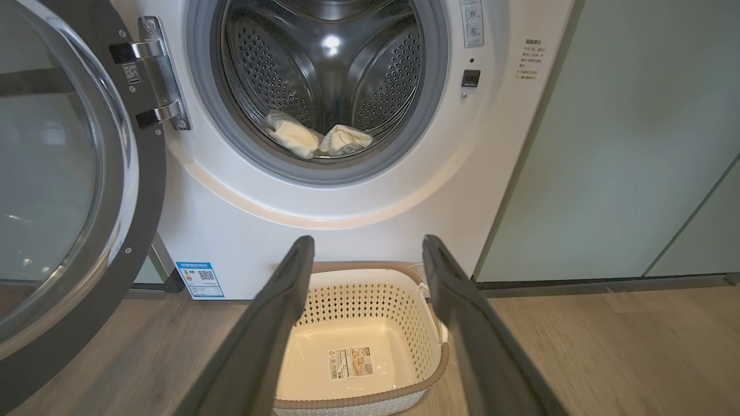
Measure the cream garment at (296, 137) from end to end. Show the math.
True size ≈ 11.0 cm
Edge pixels: (264, 118), (315, 149)
Apparent size = √((315 − 264)² + (149 − 118)²) = 60 px
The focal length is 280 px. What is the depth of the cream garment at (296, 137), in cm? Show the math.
Depth = focal length × true size / apparent size = 280 × 11.0 / 60 = 51.3 cm
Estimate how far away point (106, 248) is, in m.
0.26
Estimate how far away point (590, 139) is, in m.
0.43
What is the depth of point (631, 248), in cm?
58.7
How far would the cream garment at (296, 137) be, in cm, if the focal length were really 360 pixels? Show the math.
Depth = focal length × true size / apparent size = 360 × 11.0 / 60 = 66.0 cm
